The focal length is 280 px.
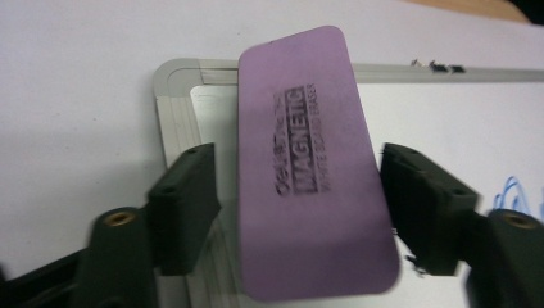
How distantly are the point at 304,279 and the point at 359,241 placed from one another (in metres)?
0.019

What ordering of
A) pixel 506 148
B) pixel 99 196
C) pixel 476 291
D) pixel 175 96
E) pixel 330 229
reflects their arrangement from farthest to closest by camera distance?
pixel 506 148 > pixel 175 96 > pixel 99 196 > pixel 330 229 > pixel 476 291

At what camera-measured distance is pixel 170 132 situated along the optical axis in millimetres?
128

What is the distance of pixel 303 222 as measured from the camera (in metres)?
0.086

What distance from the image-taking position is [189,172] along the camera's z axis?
79 millimetres

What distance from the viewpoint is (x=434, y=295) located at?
0.447 feet

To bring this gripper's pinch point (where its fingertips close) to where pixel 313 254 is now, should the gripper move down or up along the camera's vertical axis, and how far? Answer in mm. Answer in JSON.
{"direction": "down", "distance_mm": 22}

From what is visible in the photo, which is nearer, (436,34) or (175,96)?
(175,96)

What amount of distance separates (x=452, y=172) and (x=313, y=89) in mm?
139

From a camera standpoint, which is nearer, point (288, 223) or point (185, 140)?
point (288, 223)

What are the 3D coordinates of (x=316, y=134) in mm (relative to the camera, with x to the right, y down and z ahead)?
(15, -7, 95)

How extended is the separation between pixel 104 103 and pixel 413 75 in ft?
0.705

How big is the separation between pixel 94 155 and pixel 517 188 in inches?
10.59

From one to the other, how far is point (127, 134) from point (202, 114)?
3.6 centimetres

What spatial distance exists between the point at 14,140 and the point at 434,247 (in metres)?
0.157

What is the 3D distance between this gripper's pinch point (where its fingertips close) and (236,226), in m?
0.035

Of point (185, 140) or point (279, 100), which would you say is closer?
point (279, 100)

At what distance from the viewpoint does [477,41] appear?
321 millimetres

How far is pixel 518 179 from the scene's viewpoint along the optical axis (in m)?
0.205

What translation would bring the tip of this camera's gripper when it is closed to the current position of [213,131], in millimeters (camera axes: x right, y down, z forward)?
(-38, -19, 24)

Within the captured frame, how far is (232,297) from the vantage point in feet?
0.347

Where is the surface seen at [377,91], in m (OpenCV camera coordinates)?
(0.075, -0.044, 0.197)

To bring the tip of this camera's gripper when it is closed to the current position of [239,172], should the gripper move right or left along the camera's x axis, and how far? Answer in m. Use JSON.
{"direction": "left", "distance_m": 0.021}

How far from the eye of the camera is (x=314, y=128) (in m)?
0.095

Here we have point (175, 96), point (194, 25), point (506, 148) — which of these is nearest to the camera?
point (175, 96)

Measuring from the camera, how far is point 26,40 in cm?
13.8

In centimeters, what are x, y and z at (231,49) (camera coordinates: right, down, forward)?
(-2.7, -6.9, 18.2)
